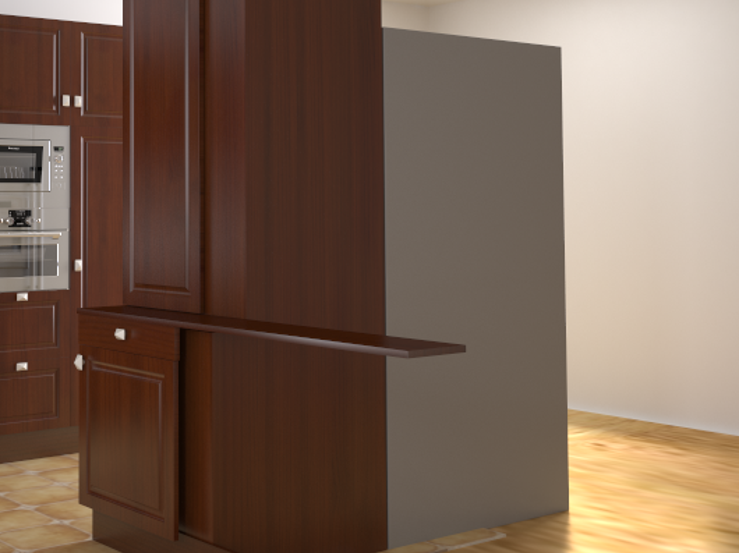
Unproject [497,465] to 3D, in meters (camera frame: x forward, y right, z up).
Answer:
(4.55, 0.45, -0.67)

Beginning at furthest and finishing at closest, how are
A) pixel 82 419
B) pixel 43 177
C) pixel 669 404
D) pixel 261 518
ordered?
1. pixel 669 404
2. pixel 43 177
3. pixel 82 419
4. pixel 261 518

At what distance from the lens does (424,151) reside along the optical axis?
168 inches

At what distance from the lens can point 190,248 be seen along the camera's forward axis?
13.1ft

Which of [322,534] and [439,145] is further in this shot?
[439,145]

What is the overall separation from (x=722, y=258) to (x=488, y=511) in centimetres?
250

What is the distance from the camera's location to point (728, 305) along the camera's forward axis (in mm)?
6399

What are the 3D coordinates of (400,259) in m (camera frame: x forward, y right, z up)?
(4.22, 0.11, 0.06)

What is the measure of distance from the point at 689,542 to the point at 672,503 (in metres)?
0.56

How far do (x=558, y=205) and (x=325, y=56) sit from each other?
123 cm

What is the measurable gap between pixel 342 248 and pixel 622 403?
3.34m

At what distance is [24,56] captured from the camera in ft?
18.0

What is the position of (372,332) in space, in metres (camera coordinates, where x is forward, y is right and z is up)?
(4.14, 0.01, -0.18)

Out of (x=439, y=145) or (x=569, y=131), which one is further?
(x=569, y=131)

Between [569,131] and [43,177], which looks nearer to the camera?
[43,177]

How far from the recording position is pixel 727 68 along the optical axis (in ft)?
20.7

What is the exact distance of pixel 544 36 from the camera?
721 cm

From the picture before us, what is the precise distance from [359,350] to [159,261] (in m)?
1.27

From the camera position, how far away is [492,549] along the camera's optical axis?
4273mm

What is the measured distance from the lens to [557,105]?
4.71m

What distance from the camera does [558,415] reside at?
476 cm

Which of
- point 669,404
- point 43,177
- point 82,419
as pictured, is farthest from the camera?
point 669,404

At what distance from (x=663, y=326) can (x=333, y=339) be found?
152 inches
